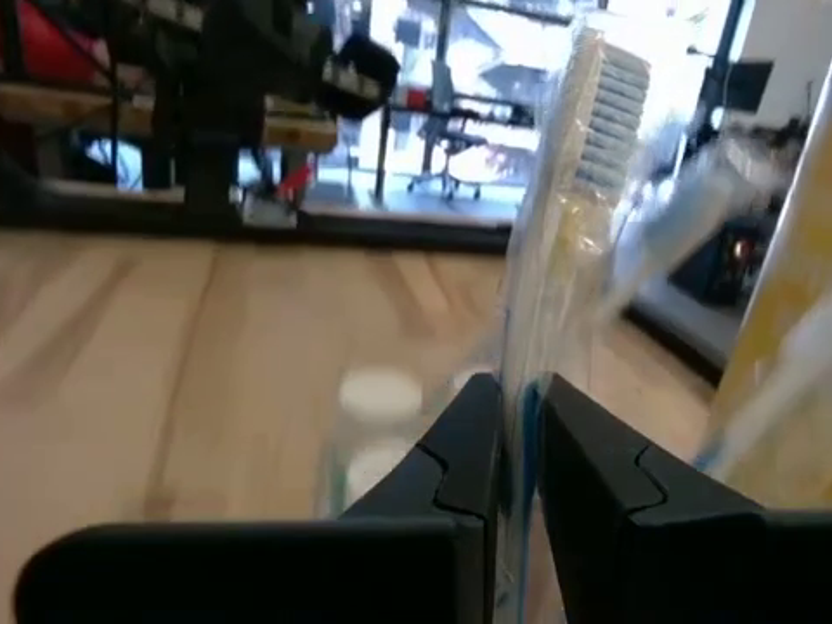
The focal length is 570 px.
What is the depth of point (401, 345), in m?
0.387
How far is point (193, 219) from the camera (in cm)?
50.9
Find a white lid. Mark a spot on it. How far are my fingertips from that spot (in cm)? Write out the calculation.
Where the fingertips would meet: at (526, 403), depth ≈ 10.9 cm
White lid: at (377, 458), depth ≈ 11.1 cm
Forward = object depth - fingertip depth = 11.1 - 10.9 = 0.2 cm
Right of the fingertips ≈ -2.9 cm
Down from the fingertips ≈ 1.1 cm
Straight-line distance = sqrt(forward^2 + right^2 + down^2) = sqrt(0.2^2 + (-2.9)^2 + 1.1^2) = 3.1 cm
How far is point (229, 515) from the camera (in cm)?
22.7
